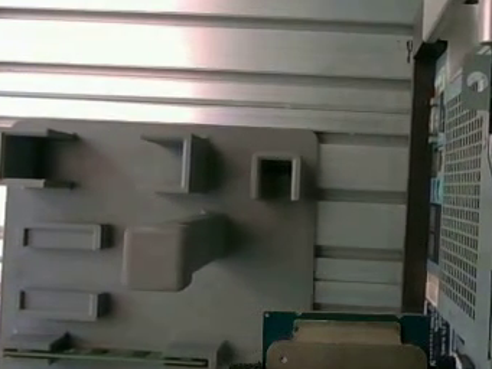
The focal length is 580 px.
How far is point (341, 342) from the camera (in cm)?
15.1
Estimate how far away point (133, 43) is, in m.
0.412
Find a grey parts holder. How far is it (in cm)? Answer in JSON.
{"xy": [155, 235], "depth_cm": 25.7}
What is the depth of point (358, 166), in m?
0.402
